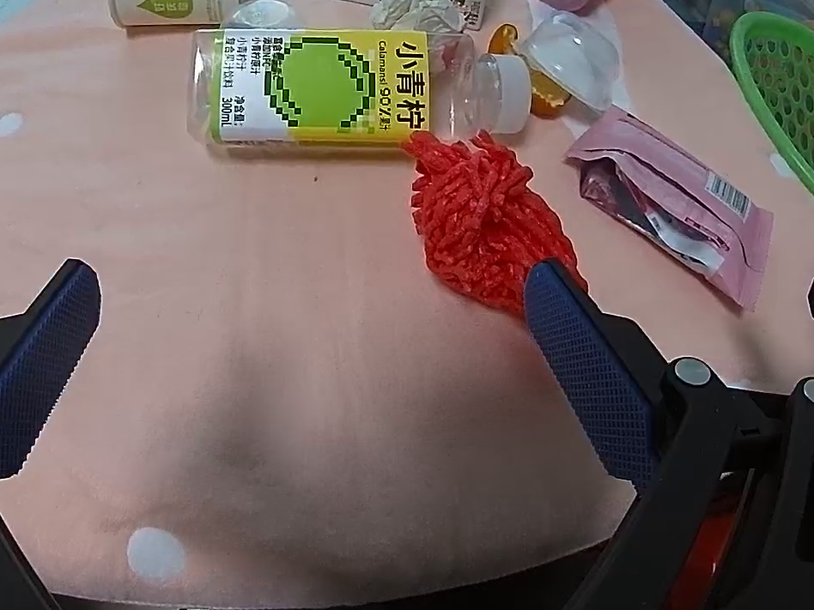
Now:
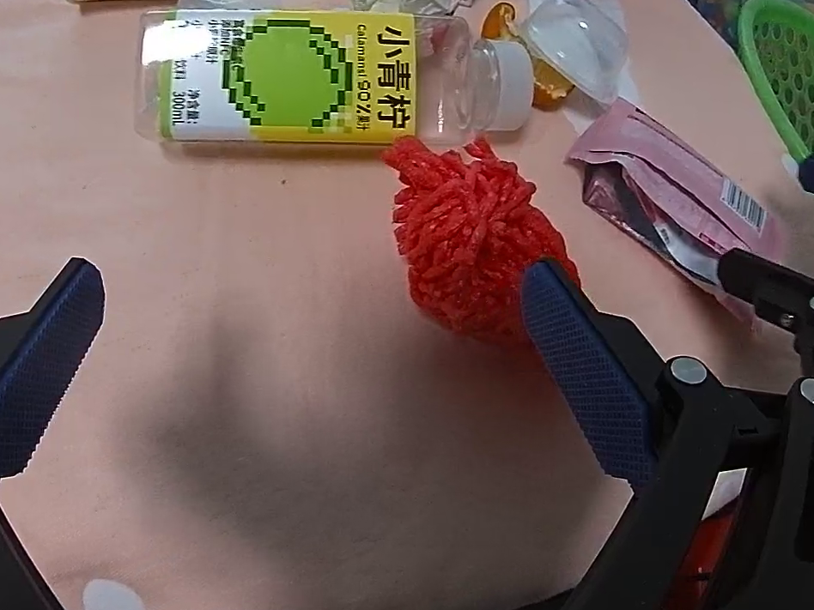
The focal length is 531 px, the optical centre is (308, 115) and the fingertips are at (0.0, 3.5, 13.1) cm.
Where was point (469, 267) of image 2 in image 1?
[475, 232]
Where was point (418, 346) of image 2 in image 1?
[433, 311]
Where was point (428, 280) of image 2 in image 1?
[442, 248]
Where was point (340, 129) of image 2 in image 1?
[365, 129]
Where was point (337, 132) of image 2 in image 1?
[362, 132]
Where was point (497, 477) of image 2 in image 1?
[507, 429]
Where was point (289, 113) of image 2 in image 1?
[322, 116]
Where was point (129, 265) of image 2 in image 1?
[177, 249]
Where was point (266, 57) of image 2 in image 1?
[301, 69]
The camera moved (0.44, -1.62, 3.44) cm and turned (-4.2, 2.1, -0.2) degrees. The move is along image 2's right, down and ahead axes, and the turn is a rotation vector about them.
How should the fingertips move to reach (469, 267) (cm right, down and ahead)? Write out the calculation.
In image 1: (475, 232)
Lens distortion: small
With the camera's turn undone = (475, 232) rotated by (4.2, -2.1, 0.2) degrees = (451, 191)
Parallax in y = 191 - 267 = -76 px
Pixels from centre = 191 - 115 = 76 px
Depth = (focal length · move down - pixels from centre · move ahead) / parallax = (531 · (-1.62) - 76 · 3.44) / (-76) = (-860.22 - 261.44) / (-76) = -1121.66 / (-76) = 14.8 cm
Right of the camera ≈ 4.8 cm
Down from the camera ≈ 4.5 cm
Offset = (right, down, depth) - fingertips = (4.8, 4.5, 14.8) - (0.0, 3.5, 13.1) = (4.8, 1.0, 1.7) cm
If I closed now, would that point be between the fingertips? maybe
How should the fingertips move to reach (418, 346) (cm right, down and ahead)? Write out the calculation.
In image 1: (433, 311)
Lens distortion: significant, but it mostly cancels in the depth
With the camera's turn undone = (433, 311) rotated by (4.2, -2.1, 0.2) degrees = (409, 267)
Parallax in y = 267 - 346 = -79 px
Pixels from centre = 267 - 115 = 152 px
Depth = (focal length · move down - pixels from centre · move ahead) / parallax = (531 · (-1.62) - 152 · 3.44) / (-79) = (-860.22 - 522.88) / (-79) = -1383.1 / (-79) = 17.5 cm
Right of the camera ≈ 4.0 cm
Down from the camera ≈ 8.3 cm
Offset = (right, down, depth) - fingertips = (4.0, 8.3, 17.5) - (0.0, 3.5, 13.1) = (4.0, 4.8, 4.4) cm
If I closed now, would that point be between the fingertips? no
